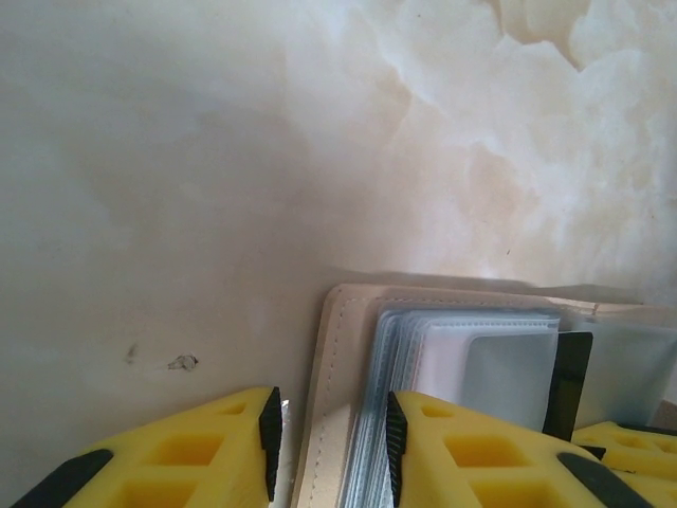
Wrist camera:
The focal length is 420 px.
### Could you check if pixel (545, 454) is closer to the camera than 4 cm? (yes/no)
no

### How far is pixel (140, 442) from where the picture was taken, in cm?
6.6 cm

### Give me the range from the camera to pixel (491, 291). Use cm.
12.2 cm

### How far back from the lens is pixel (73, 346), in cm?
7.2 cm

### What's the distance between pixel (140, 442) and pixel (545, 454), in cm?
6.3 cm

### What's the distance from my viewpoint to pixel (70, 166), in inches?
2.6 in

